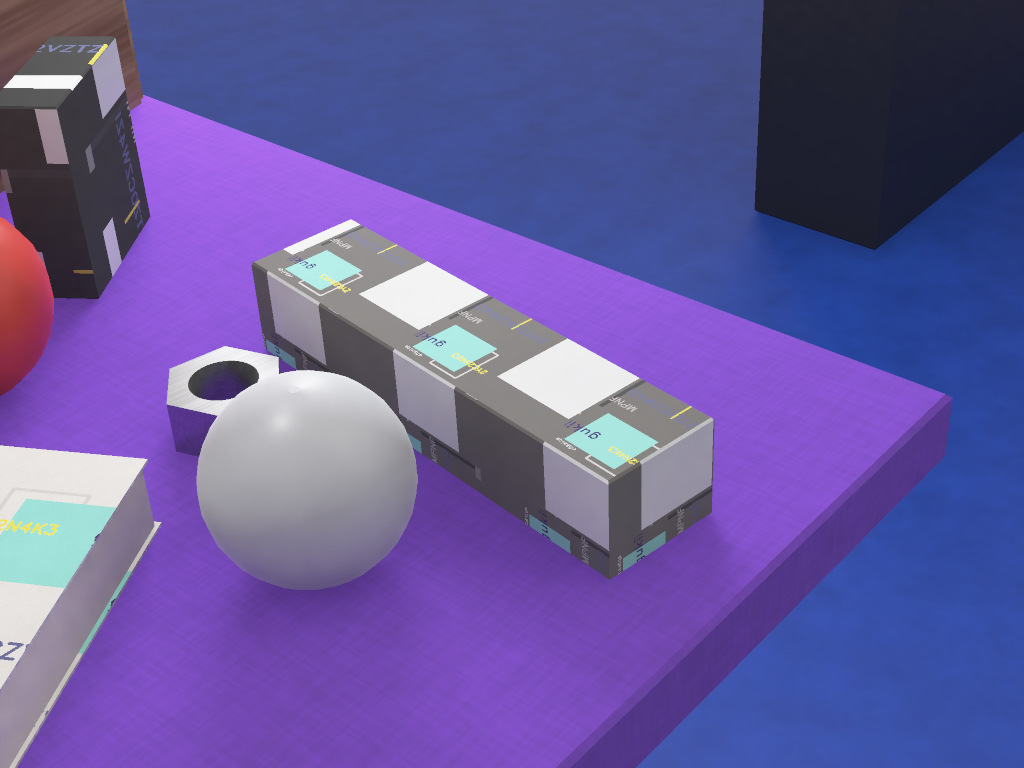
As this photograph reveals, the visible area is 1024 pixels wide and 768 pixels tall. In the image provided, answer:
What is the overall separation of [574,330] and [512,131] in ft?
6.018

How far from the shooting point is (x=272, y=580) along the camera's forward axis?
47.7 cm

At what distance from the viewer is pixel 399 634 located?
0.481m

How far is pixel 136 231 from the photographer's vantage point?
0.689 meters

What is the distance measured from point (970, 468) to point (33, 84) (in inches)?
50.36

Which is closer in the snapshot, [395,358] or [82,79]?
[395,358]

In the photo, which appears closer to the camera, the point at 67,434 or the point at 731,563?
the point at 731,563

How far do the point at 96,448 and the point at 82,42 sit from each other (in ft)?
0.611

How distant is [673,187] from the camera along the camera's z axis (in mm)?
2243

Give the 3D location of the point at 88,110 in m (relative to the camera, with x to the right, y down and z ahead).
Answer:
(-0.167, -0.108, 0.633)

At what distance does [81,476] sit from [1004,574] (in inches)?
48.13

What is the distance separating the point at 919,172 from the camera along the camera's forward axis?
6.864ft

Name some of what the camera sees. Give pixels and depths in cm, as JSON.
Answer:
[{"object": "box", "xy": [73, 162], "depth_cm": 62.0}]

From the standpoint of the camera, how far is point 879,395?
57.1 centimetres

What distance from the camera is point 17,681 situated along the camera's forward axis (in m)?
0.444

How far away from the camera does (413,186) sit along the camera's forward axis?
2.281m

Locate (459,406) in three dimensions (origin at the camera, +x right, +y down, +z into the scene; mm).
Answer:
(-17, 7, 521)

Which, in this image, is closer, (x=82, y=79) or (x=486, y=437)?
(x=486, y=437)
